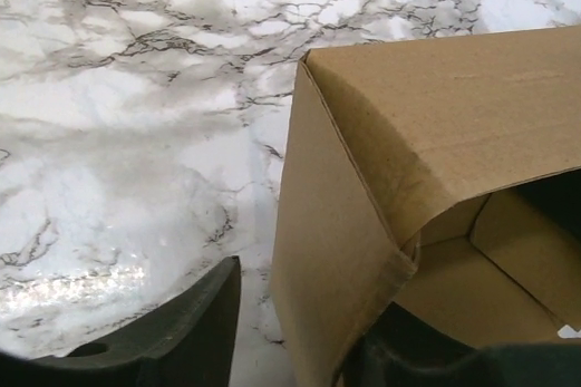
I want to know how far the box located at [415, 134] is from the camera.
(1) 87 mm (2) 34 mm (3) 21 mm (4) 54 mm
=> 1
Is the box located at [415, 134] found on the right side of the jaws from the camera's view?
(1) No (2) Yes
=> 2
